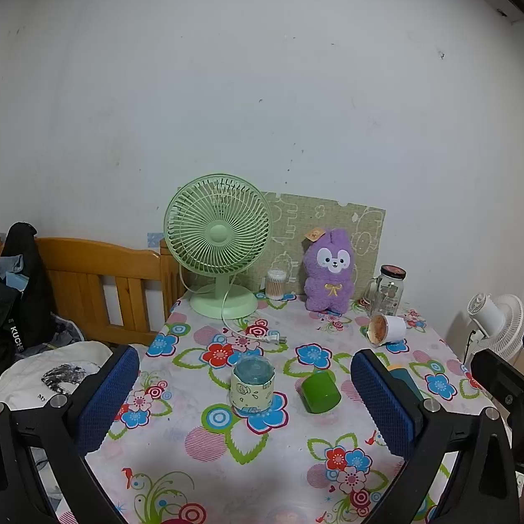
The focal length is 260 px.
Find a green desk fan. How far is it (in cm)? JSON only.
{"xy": [218, 218], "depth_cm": 48.0}
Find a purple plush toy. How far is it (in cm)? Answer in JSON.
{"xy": [329, 258], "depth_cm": 63.3}
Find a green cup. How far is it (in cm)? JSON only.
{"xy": [320, 393], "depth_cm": 33.2}
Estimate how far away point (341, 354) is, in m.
0.482
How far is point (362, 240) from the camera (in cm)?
68.4
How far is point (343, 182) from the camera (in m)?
0.634
